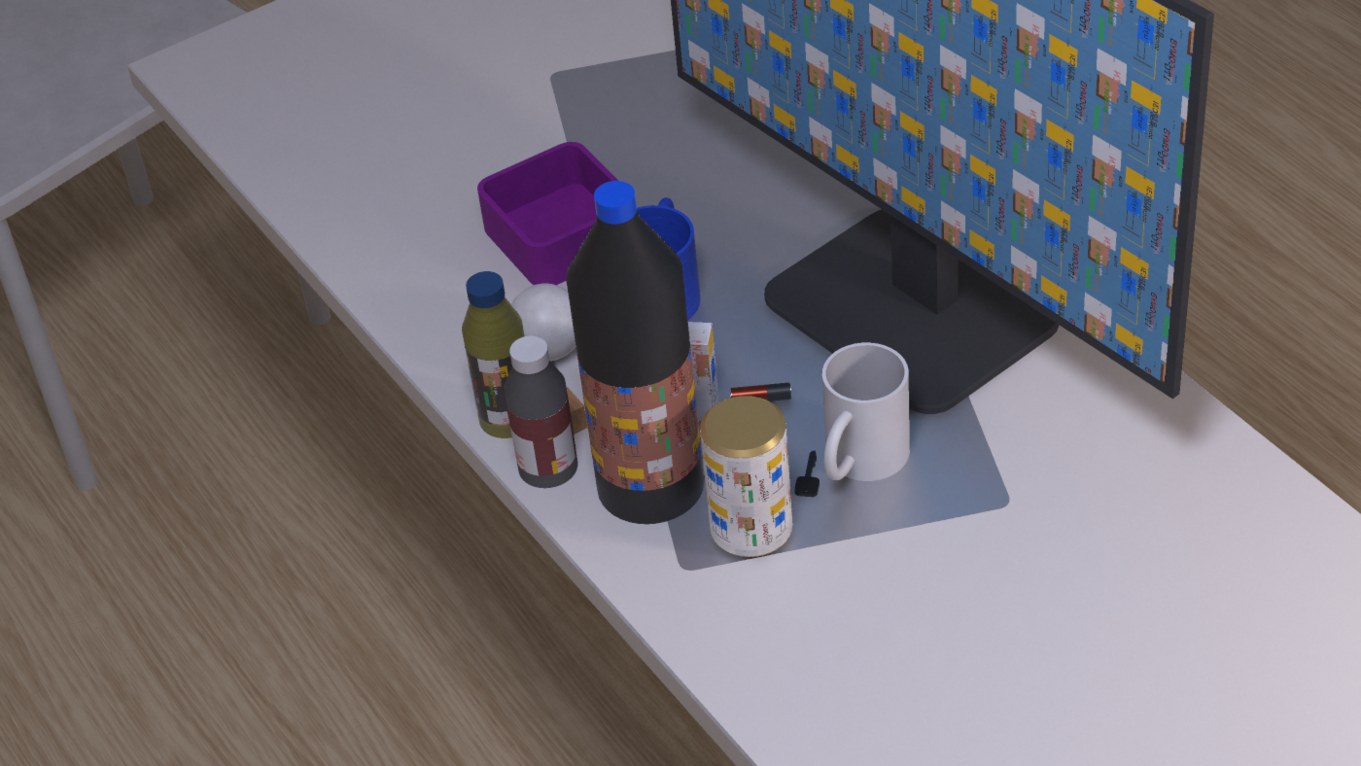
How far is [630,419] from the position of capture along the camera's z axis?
6.278 feet

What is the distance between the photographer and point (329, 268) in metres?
2.25

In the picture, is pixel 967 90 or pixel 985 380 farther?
pixel 985 380

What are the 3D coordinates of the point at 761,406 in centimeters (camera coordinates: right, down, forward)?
(6.2, 1.8, 191.1)

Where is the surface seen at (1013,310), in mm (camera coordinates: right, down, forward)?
(285, -62, 2128)

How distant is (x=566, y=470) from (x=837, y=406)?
0.764 feet

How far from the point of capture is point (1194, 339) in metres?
3.09

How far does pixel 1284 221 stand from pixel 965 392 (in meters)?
1.31

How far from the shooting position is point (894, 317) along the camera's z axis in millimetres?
2133

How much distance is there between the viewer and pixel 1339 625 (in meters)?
1.87

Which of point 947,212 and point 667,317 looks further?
point 947,212

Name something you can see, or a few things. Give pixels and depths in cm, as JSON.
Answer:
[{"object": "tray", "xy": [543, 209], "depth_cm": 228.1}, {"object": "battery", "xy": [764, 392], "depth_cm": 207.7}]

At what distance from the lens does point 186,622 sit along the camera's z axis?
2885 mm

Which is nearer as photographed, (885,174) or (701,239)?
(885,174)

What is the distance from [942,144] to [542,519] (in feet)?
1.45

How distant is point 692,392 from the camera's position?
1.94 meters

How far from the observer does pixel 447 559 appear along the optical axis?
2.92 meters

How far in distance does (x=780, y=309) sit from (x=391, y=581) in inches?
36.00
